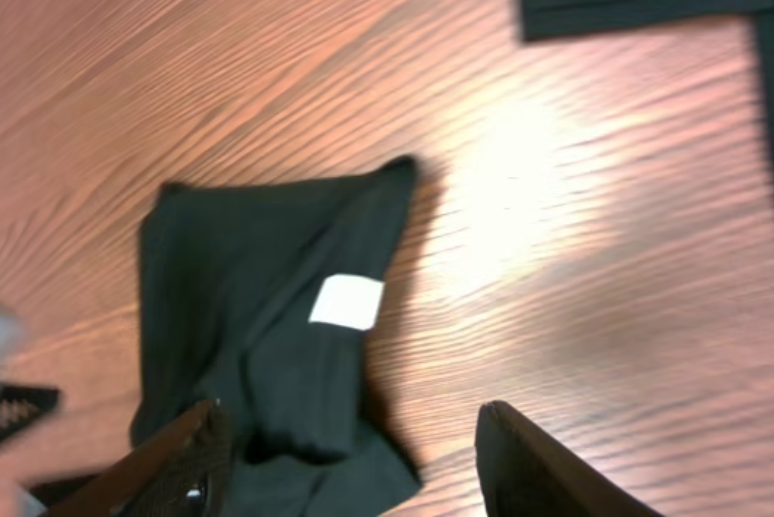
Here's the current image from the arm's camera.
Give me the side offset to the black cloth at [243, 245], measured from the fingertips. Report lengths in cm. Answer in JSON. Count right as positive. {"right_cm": -7.8}
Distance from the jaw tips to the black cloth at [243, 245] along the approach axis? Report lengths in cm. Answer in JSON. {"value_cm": 23.7}
